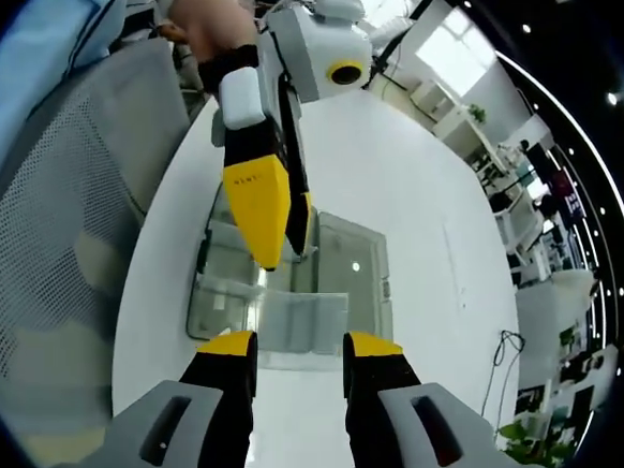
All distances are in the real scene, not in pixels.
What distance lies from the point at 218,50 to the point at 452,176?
2.759 feet

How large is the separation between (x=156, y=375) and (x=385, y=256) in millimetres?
315

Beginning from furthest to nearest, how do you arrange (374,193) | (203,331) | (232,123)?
(374,193) → (203,331) → (232,123)

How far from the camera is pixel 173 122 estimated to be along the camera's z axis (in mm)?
252

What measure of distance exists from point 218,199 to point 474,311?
57.9 cm

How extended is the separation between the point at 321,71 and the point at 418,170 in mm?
524

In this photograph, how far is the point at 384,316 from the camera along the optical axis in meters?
0.266

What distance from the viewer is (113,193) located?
0.183 metres

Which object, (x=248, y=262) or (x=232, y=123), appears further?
(x=248, y=262)

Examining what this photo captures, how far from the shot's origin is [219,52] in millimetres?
107

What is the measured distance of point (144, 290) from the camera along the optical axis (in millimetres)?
179

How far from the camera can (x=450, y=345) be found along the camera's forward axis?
0.342 metres

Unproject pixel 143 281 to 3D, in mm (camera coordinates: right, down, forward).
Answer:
(-172, 50, 182)

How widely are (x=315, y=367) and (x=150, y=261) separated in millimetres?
216

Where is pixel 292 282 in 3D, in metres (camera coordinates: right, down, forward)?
(-0.023, 0.057, 0.259)

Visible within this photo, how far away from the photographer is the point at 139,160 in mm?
214

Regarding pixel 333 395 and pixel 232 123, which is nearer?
pixel 232 123

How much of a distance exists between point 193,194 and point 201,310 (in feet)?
0.485

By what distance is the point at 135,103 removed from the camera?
173 millimetres

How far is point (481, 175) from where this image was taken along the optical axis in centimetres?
303.9

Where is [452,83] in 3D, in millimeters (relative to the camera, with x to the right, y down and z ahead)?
(3109, -3233, 3386)

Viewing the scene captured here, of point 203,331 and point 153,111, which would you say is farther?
point 153,111

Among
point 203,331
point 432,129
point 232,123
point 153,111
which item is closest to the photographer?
point 232,123
